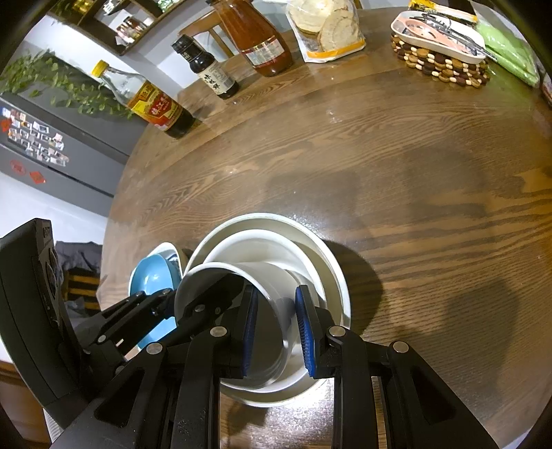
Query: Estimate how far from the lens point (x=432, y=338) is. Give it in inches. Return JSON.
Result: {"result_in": 5}
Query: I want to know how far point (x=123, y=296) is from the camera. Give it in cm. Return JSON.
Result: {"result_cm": 32}
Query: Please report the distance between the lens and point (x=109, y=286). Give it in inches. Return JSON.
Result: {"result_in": 15}
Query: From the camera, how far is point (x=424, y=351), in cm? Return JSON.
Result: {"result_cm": 12}
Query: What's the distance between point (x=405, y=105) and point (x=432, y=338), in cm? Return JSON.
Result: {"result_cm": 23}
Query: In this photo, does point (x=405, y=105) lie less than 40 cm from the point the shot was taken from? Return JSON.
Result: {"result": true}
